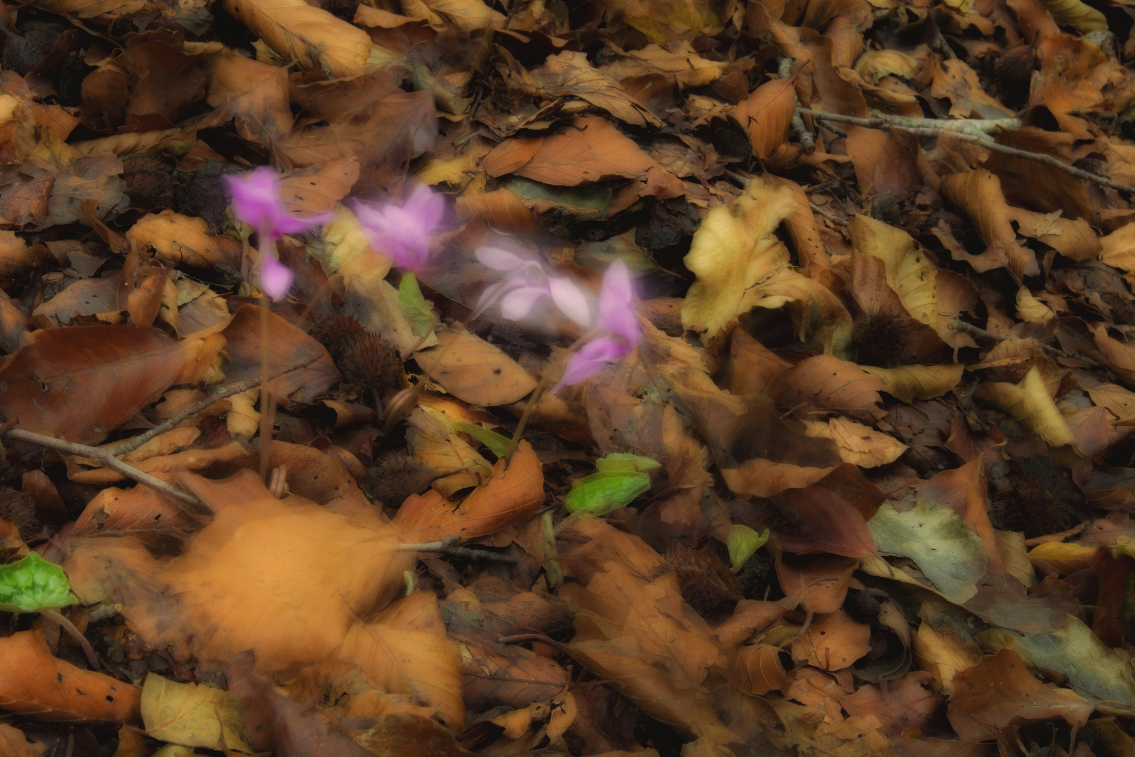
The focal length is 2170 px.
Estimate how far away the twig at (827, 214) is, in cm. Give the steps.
Opposite edges: (809, 205), (848, 224)
Physical size: about 2.0 cm
Apparent size = sqrt((848 - 809)^2 + (224 - 205)^2) = 43 px
Depth = focal length * physical size / apparent size = 2170 * 2.0 / 43 = 100.9 cm
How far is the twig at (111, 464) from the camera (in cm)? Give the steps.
Opposite edges: (6, 431), (207, 507)
Physical size: about 8.4 cm
Apparent size = sqrt((207 - 6)^2 + (507 - 431)^2) = 215 px
Depth = focal length * physical size / apparent size = 2170 * 8.4 / 215 = 84.8 cm
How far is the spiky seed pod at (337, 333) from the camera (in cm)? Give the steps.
Opposite edges: (323, 344), (353, 316)
Physical size: about 1.8 cm
Apparent size = sqrt((353 - 323)^2 + (344 - 316)^2) = 41 px
Depth = focal length * physical size / apparent size = 2170 * 1.8 / 41 = 95.3 cm
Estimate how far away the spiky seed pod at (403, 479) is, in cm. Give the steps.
Opposite edges: (421, 461), (384, 504)
Physical size: about 2.1 cm
Apparent size = sqrt((421 - 384)^2 + (504 - 461)^2) = 57 px
Depth = focal length * physical size / apparent size = 2170 * 2.1 / 57 = 79.9 cm
